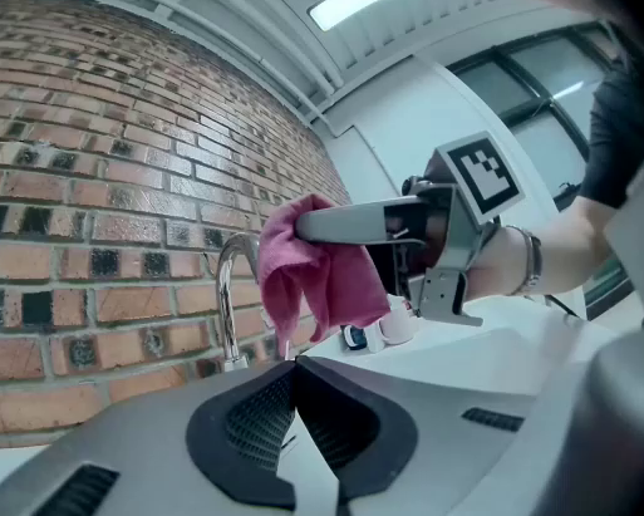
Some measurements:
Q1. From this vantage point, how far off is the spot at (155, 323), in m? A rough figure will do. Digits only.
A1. 0.20

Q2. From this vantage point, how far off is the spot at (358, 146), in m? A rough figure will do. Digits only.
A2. 1.62

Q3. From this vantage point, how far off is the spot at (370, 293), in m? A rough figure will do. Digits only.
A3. 0.15

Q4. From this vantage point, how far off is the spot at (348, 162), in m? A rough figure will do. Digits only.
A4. 1.66

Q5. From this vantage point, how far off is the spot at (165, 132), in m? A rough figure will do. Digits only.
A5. 0.31

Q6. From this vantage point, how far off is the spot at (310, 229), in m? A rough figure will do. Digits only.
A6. 0.15

